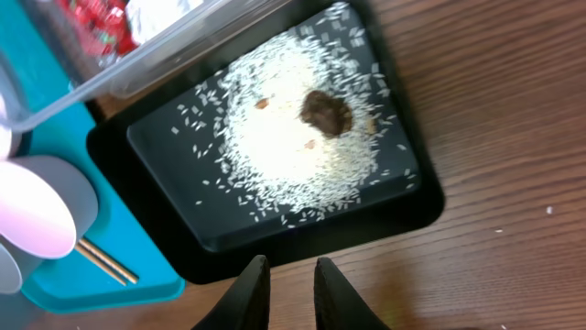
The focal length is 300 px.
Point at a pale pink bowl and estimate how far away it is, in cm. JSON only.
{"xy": [56, 186], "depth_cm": 29.2}
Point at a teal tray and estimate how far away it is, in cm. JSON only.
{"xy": [68, 287], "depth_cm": 43.7}
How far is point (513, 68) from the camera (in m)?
0.207
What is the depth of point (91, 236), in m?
0.379
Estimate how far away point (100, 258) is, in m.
0.390
